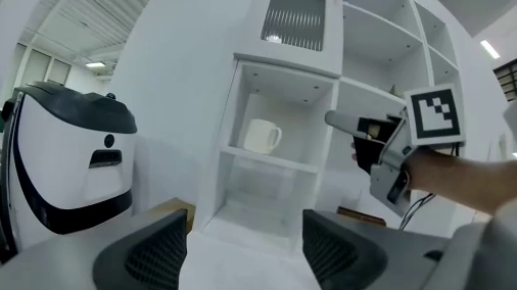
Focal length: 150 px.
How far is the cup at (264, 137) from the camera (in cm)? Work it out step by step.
True size ≈ 9.2 cm
Endpoints: (247, 132), (279, 142)
Size in pixels = √((279 − 247)² + (142 − 132)²) = 34 px
Distance = focal length × true size ÷ size in pixels = 150 × 9.2 ÷ 34 = 40.6 cm
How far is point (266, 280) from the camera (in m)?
0.25
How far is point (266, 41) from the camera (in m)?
0.39
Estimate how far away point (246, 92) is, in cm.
53.7
